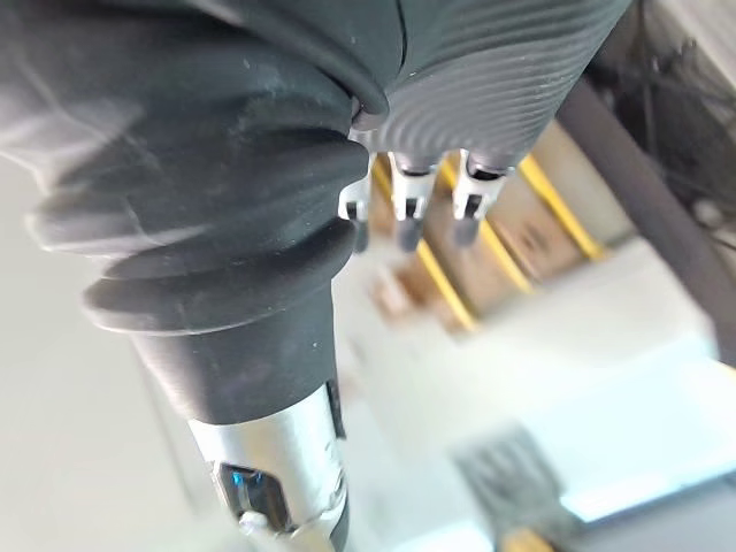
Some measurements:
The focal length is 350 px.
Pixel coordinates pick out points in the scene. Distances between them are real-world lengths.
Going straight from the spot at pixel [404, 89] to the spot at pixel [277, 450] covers 8.4 centimeters.
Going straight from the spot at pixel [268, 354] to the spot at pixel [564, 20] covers 9.4 centimeters.
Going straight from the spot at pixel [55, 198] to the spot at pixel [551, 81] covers 9.4 centimeters.
